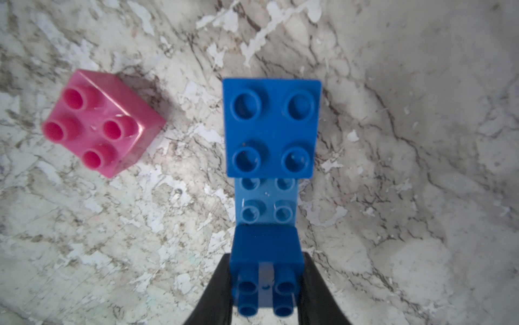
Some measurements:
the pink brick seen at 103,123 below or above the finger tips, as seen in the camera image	above
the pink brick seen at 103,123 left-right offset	left 6.4 centimeters
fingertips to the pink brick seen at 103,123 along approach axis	0.8 centimeters
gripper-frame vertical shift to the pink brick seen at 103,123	up 6.8 centimeters
